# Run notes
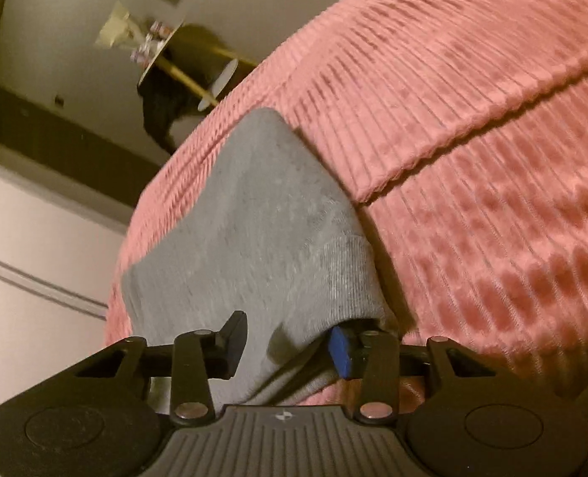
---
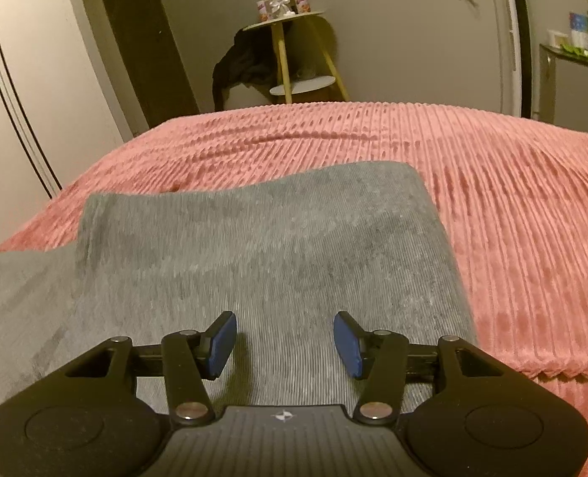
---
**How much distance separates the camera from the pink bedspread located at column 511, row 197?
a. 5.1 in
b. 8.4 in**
b.

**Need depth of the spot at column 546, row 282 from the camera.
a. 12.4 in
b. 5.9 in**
b.

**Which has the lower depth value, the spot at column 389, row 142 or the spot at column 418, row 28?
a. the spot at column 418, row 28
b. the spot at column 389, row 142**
b.

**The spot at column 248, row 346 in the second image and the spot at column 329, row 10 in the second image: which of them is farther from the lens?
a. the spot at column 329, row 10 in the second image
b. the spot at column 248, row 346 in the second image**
a.

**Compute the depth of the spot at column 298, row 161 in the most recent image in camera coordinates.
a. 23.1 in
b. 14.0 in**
b.

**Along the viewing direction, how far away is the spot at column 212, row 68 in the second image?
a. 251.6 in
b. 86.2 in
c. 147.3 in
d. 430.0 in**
b.

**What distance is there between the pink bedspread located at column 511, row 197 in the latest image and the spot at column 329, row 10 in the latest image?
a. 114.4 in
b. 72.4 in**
b.

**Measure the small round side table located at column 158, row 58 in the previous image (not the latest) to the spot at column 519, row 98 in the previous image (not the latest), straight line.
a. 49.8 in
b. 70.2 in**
b.

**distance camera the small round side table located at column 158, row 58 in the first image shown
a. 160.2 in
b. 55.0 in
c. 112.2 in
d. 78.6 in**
b.

